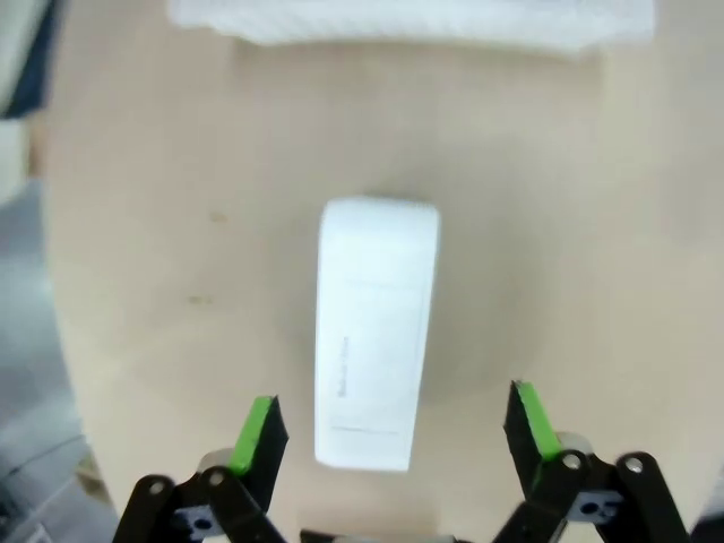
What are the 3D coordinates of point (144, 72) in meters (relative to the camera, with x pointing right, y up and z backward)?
(-0.152, 0.143, -0.233)

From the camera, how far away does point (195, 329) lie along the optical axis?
26.8 centimetres

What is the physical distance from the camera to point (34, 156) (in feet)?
0.874

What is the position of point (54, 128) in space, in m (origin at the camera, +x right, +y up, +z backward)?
(-0.255, 0.124, -0.256)

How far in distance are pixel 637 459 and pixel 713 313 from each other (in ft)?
0.671

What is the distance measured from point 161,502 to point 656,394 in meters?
0.289

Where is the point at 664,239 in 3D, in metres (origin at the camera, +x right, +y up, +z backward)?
(0.184, 0.023, -0.201)

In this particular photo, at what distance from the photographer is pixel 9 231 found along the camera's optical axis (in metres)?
1.205

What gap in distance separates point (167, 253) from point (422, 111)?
0.188m

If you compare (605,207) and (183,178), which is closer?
(605,207)

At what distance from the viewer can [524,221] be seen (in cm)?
21.6

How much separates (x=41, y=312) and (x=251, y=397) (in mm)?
1538

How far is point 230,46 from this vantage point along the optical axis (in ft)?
0.724

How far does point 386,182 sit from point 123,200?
0.187 meters

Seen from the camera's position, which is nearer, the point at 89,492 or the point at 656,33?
the point at 656,33

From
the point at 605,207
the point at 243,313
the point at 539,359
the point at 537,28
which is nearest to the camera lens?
the point at 537,28

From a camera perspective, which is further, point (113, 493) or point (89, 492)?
point (89, 492)

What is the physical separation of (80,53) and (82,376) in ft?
0.920

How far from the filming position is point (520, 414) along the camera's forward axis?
0.401ft

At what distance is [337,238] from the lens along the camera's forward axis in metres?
0.165

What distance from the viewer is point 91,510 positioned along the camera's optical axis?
1.536 m

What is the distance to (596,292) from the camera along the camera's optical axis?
21.6cm

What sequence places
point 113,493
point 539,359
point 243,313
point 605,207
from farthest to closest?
1. point 113,493
2. point 243,313
3. point 539,359
4. point 605,207
